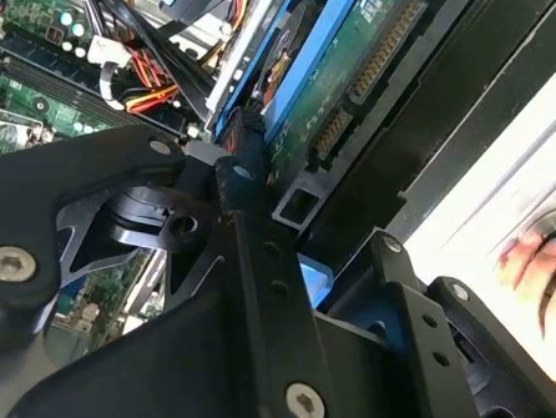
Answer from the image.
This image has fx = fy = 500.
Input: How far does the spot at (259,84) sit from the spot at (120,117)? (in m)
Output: About 0.199 meters.
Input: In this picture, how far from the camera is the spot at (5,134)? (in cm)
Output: About 35.9 centimeters.
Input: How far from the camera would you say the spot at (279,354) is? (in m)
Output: About 0.069 meters.
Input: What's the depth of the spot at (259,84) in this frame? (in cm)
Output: About 18.0 centimeters.
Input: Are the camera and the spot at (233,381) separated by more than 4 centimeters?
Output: Yes.
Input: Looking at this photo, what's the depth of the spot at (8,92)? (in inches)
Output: About 13.5 inches.
